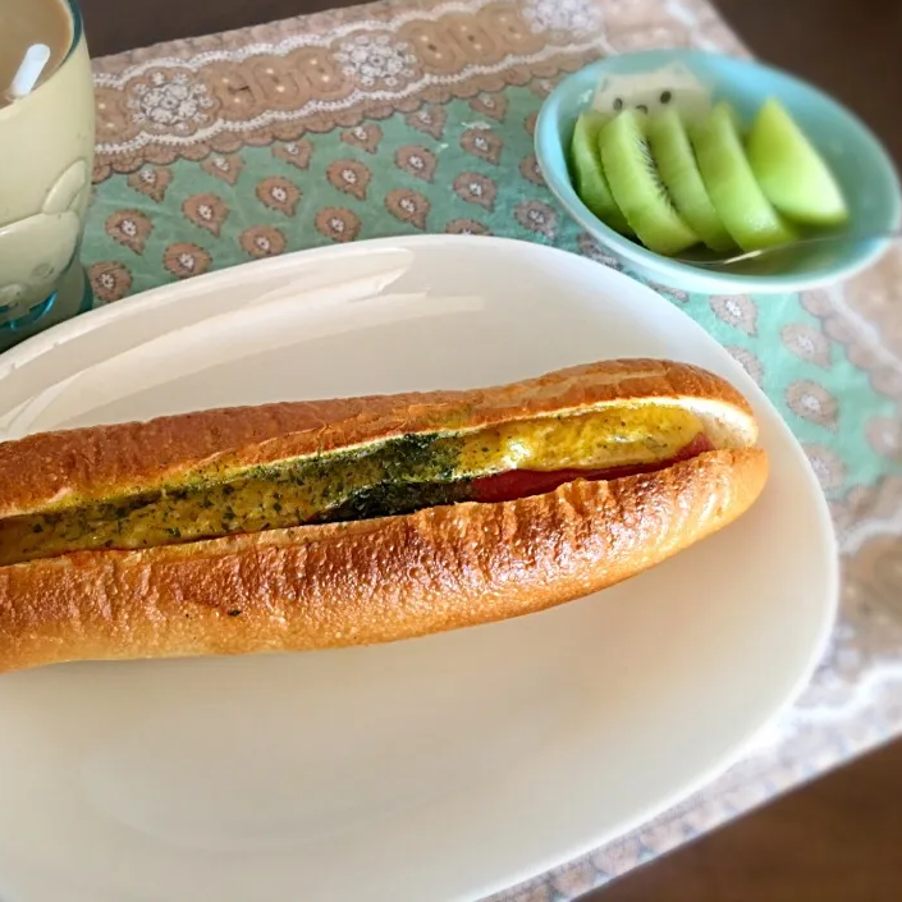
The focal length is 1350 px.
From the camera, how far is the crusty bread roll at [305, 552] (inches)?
11.9 in.

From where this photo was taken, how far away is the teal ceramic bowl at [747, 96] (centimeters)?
41.5 cm.

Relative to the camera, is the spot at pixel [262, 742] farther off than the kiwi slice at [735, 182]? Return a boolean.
False

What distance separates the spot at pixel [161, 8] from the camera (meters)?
0.453 m.

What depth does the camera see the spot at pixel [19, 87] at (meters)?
0.295 m.

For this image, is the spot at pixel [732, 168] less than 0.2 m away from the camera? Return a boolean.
False

